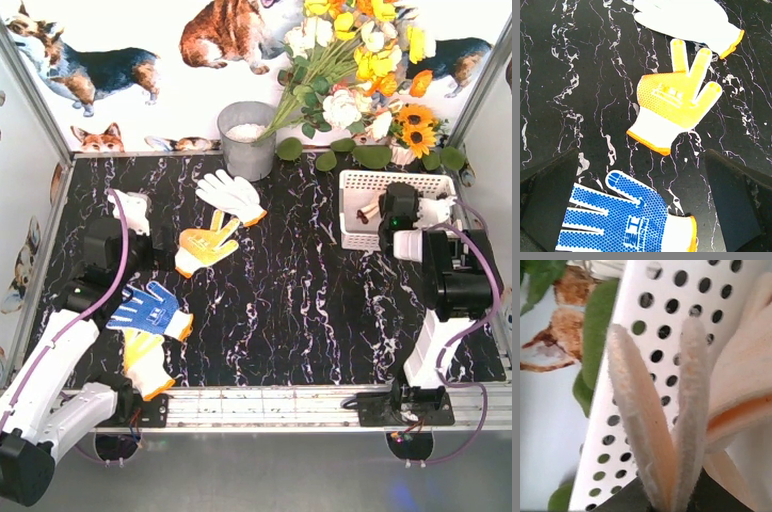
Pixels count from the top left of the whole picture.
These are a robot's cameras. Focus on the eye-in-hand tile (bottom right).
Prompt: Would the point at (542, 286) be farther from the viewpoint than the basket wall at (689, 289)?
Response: Yes.

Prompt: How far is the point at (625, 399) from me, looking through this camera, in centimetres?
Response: 8.9 centimetres.

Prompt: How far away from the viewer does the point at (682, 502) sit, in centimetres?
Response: 8.4 centimetres.

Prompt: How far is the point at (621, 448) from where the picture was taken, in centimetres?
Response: 22.0 centimetres.

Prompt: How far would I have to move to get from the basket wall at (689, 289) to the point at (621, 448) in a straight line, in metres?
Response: 0.107 metres.

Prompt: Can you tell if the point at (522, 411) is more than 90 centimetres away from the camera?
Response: No.

